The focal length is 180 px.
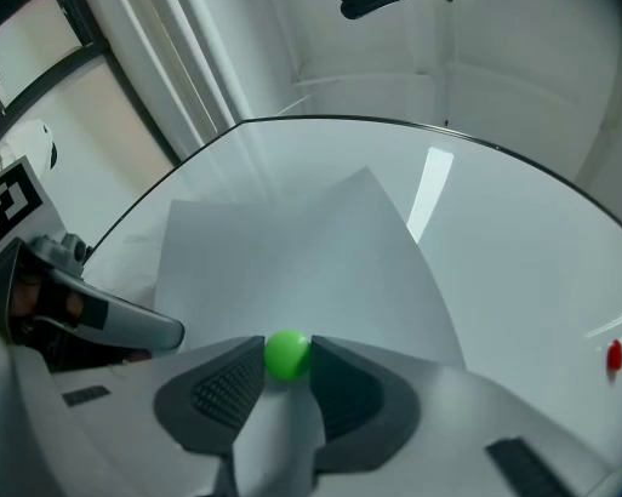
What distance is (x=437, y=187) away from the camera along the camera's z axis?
176 mm

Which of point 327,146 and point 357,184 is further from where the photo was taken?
point 327,146

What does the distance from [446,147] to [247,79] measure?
1.066 meters

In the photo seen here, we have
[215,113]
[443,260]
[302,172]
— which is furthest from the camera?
[215,113]

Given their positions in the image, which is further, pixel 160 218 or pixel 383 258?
pixel 160 218

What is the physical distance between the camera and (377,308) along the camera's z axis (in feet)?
0.401

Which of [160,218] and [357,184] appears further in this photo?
[160,218]

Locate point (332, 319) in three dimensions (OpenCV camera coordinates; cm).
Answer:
(1.6, 5.0, 12.5)

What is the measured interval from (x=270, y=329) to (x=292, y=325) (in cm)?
1.7

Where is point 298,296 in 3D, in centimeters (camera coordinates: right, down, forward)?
(-0.9, 3.7, 13.7)

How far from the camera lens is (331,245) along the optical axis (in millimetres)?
156

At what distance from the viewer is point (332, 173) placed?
8.48 inches

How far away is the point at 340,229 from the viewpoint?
164 millimetres

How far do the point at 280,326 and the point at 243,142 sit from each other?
37.5cm

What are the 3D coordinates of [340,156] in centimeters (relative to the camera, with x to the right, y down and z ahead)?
(4.2, -12.4, 23.4)

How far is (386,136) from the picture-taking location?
246 millimetres

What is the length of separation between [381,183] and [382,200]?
0.030m

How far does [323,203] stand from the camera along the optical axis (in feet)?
0.608

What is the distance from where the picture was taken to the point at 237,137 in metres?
0.371

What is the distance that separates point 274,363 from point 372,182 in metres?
0.192

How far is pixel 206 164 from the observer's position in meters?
0.327

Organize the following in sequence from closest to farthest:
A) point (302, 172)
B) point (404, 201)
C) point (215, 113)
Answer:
point (404, 201), point (302, 172), point (215, 113)

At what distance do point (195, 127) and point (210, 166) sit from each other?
0.469 meters
